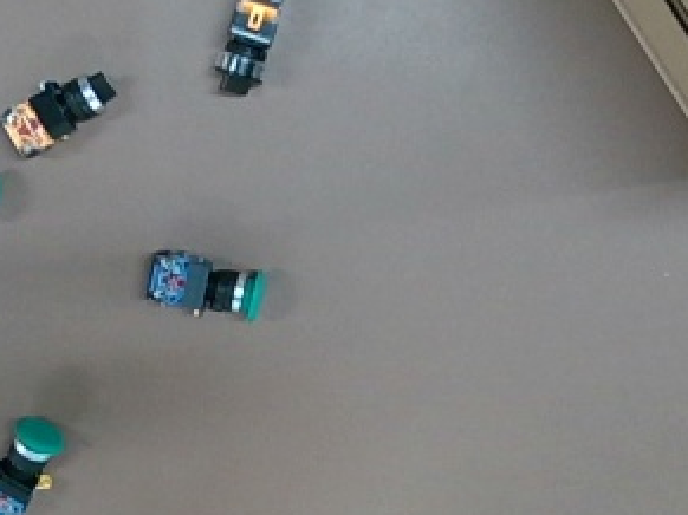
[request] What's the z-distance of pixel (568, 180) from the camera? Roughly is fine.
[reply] 656 mm.
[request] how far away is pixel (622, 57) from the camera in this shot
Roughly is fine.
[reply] 643 mm.
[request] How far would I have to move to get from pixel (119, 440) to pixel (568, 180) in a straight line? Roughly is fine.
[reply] 373 mm.
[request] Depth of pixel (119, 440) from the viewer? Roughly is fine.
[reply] 665 mm.
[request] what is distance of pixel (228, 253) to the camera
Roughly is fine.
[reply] 647 mm.
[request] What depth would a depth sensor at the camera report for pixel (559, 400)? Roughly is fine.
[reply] 684 mm.
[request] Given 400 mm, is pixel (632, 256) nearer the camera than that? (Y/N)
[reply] N.
